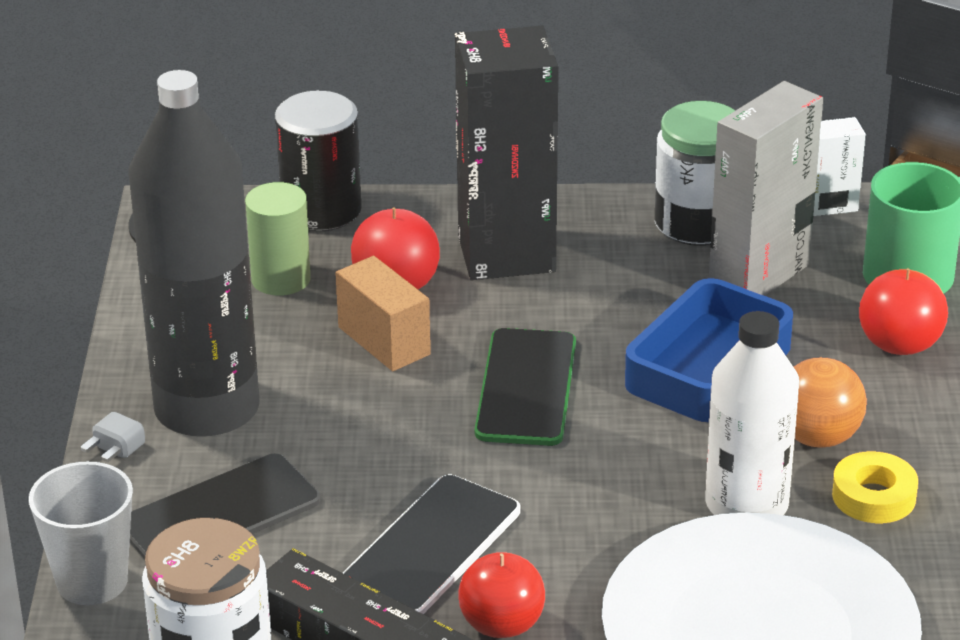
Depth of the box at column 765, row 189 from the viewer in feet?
Depth: 7.0 ft.
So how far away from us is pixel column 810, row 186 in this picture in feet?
The camera is 7.2 ft from pixel column 810, row 186.
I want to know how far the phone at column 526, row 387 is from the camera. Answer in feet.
Approximately 6.9 ft.
